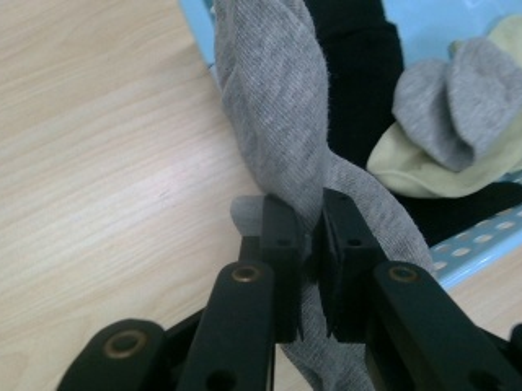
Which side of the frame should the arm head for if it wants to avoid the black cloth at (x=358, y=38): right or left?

left

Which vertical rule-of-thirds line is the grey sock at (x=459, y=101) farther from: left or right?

left

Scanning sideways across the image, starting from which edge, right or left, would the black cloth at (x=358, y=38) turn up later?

left

